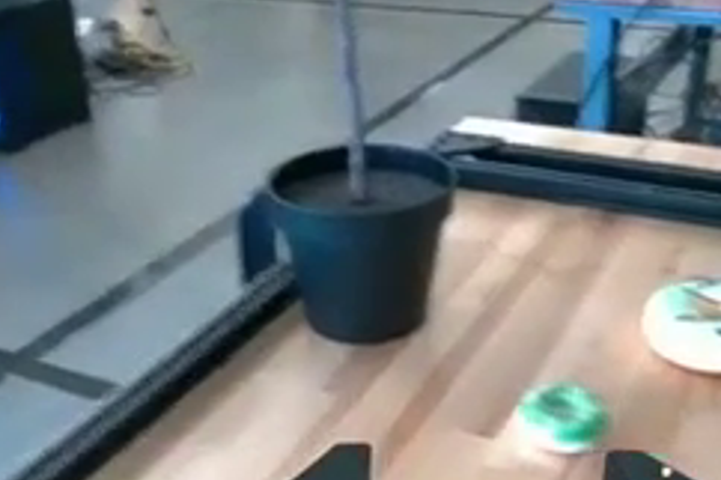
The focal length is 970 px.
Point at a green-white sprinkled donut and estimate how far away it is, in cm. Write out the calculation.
Location: (561, 412)
Endpoints: (516, 418), (609, 418)
Size in pixels = 609 − 516 = 93 px
Real size ≈ 5.1 cm
Distance from the camera = focal length × real size / size in pixels = 970 × 5.1 / 93 = 53.2 cm
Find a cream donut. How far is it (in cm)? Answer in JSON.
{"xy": [713, 320], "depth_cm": 59.8}
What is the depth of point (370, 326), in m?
0.630
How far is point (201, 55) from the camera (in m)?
4.764
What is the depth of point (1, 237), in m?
2.971
